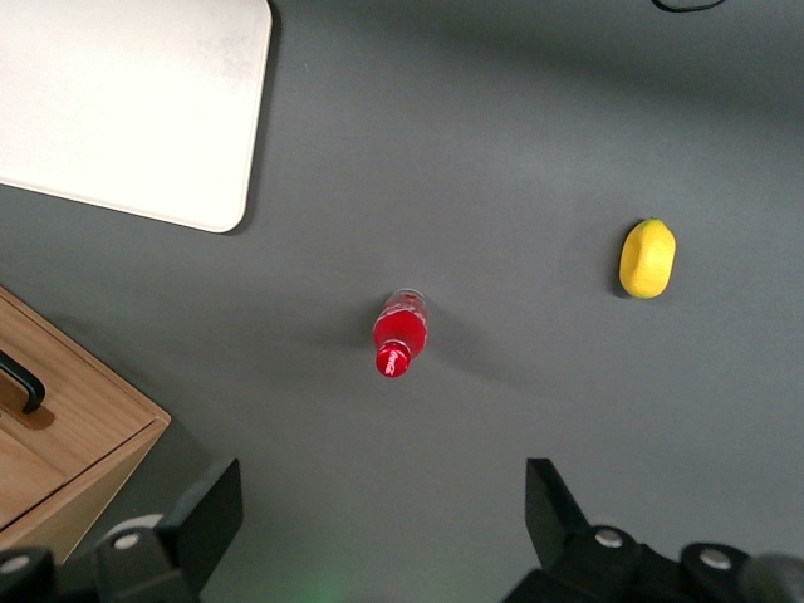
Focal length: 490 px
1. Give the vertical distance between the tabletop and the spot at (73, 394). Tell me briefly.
It's 7.6 cm up.
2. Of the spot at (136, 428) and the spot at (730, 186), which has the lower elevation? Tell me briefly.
The spot at (730, 186) is lower.
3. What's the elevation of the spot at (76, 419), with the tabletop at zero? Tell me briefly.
It's 10.3 cm up.
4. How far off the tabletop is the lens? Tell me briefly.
It's 56.4 cm up.
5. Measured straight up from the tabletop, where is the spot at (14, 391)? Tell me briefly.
It's 13.5 cm up.
